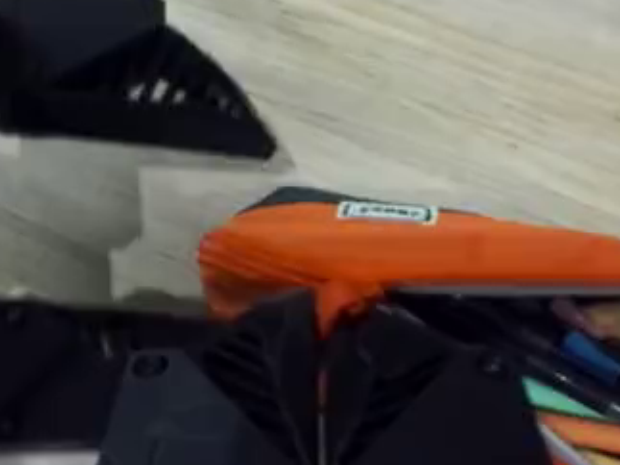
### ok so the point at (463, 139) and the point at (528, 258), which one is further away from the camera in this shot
point at (463, 139)

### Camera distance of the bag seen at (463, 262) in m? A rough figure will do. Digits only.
0.21

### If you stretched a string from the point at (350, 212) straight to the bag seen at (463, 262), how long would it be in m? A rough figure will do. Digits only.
0.04

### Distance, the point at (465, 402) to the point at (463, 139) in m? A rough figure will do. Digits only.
0.18

